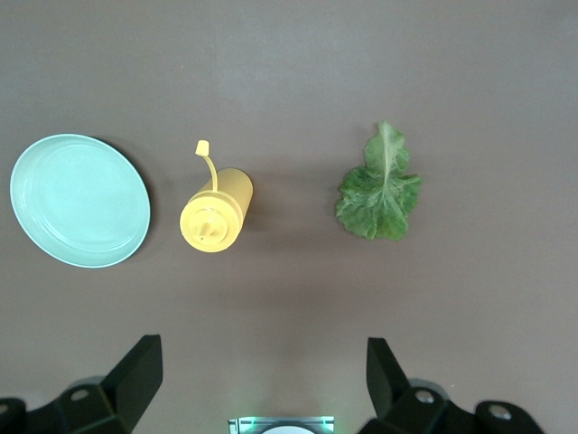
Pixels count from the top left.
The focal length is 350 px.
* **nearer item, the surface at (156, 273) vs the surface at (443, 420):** The surface at (443, 420).
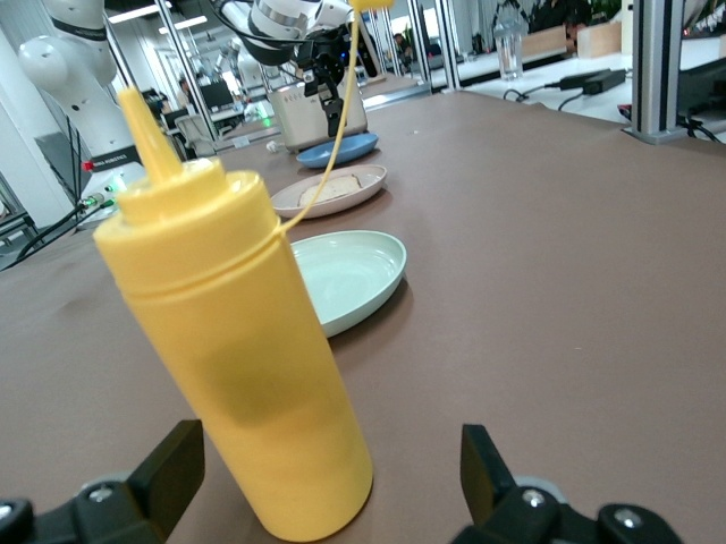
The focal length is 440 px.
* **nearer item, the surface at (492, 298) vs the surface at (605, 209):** The surface at (492, 298).
